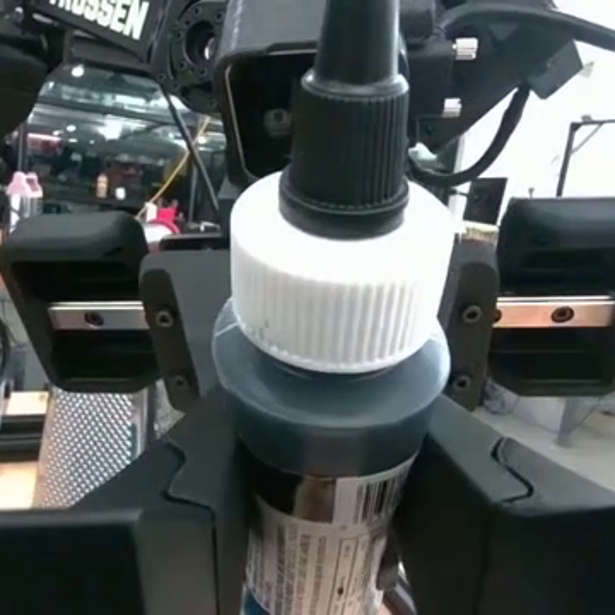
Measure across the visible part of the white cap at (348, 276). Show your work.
Actual span ~ 2.6 cm
Endpoints: (231, 268), (443, 284)
Apparent span = sqrt((443 - 231)**2 + (284 - 268)**2) = 213 px
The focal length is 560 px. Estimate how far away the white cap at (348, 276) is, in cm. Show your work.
Distance from the camera = focal length * actual span / apparent span = 560 * 2.6 / 213 = 6.8 cm
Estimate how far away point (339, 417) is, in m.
0.069
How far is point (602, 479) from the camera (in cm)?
252.3
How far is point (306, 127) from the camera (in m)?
0.062
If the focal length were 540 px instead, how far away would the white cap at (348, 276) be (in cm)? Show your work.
Distance from the camera = focal length * actual span / apparent span = 540 * 2.6 / 213 = 6.6 cm
